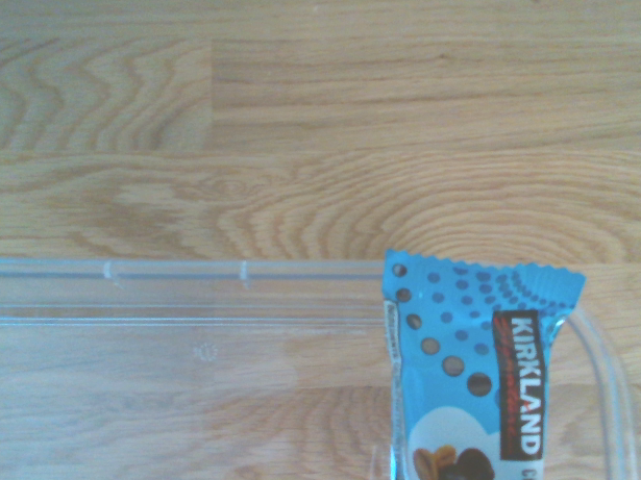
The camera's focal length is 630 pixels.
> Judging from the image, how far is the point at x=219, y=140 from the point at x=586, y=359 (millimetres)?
180
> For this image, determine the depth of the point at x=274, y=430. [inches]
10
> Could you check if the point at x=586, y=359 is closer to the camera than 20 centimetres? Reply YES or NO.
NO.
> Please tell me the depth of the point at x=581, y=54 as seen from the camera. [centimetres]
28
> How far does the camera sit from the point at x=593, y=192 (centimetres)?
27
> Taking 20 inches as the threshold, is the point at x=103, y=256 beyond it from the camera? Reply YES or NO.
NO.
